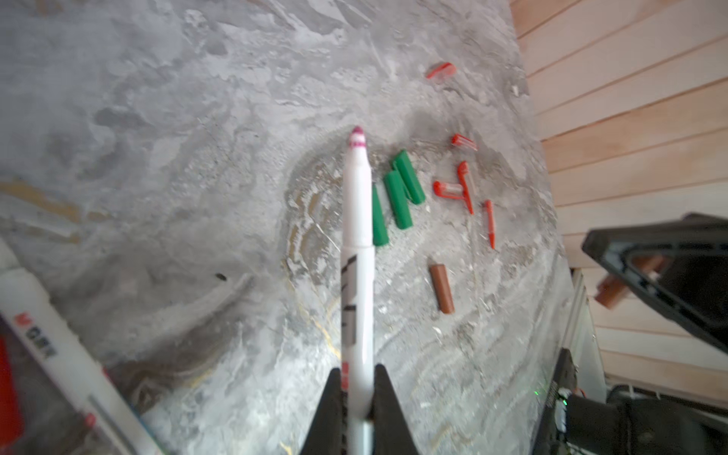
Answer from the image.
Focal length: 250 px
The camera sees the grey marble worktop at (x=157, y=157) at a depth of 11 cm.
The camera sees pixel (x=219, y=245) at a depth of 12 cm.
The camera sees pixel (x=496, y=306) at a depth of 29 cm.
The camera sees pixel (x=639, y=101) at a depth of 40 cm.
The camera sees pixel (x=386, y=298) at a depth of 18 cm.
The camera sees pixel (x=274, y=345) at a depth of 13 cm.
